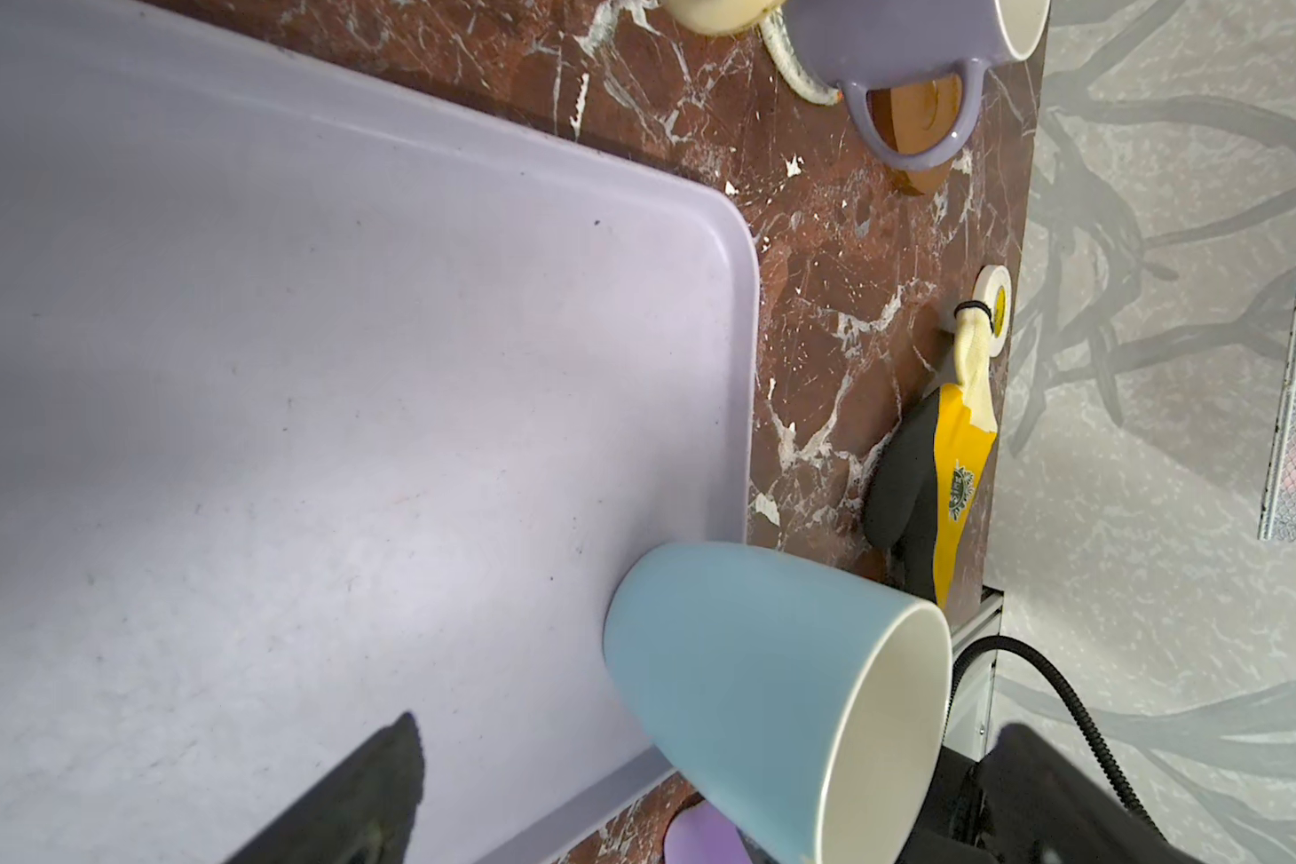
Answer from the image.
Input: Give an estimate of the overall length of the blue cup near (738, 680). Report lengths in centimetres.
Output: 11.9 cm
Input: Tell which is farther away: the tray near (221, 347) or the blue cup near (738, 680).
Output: the blue cup
